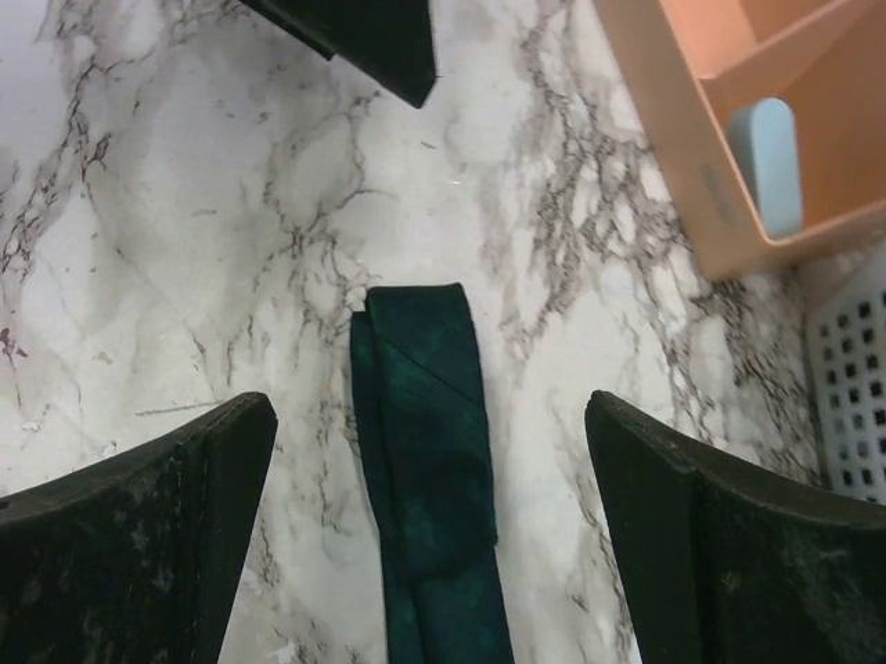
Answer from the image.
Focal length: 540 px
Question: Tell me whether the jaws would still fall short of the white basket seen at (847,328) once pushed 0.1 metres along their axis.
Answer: No.

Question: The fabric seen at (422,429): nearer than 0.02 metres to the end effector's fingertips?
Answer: No.

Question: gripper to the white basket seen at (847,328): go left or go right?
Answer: Right.

